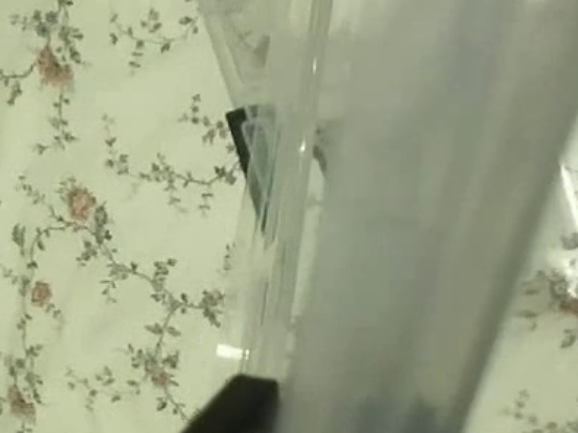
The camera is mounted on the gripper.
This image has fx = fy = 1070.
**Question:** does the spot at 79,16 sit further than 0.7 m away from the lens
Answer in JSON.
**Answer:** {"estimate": true}

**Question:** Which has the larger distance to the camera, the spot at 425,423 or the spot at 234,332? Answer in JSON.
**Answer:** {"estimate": "spot at 234,332"}

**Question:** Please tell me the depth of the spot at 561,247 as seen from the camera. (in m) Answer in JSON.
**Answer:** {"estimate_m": 0.747}

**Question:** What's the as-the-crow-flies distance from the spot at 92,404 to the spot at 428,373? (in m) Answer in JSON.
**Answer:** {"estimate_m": 0.907}

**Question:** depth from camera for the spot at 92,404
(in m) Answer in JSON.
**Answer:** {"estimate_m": 1.001}

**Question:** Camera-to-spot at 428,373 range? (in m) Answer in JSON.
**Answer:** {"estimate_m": 0.132}

